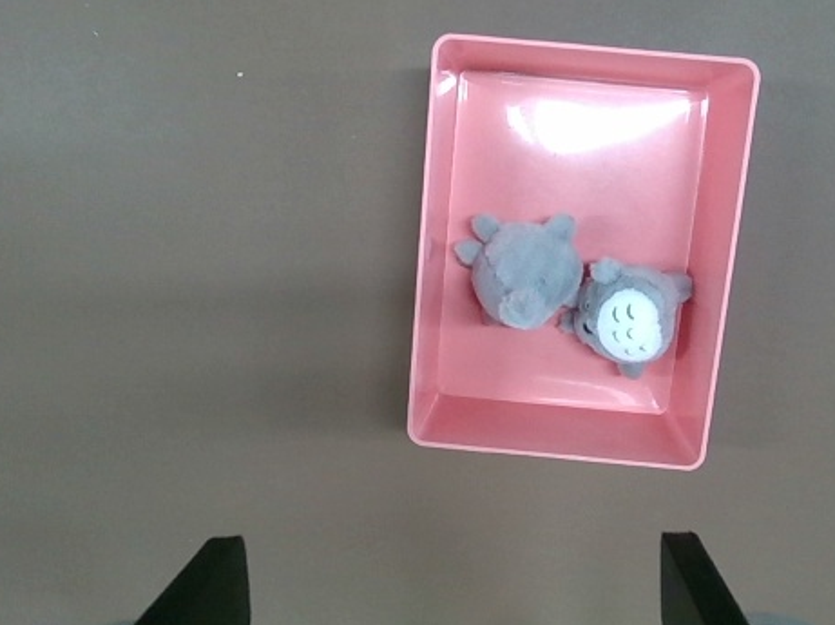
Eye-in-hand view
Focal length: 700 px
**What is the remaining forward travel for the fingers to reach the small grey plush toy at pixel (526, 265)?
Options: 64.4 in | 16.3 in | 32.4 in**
16.3 in

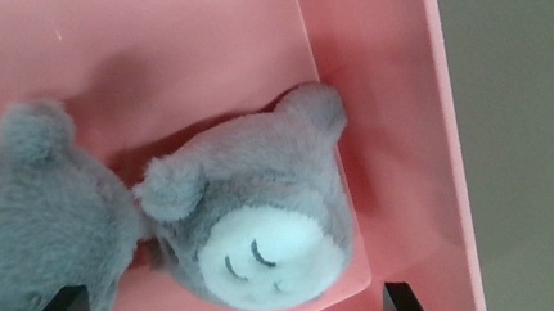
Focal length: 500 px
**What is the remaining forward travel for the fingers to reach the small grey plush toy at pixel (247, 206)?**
0.4 in.

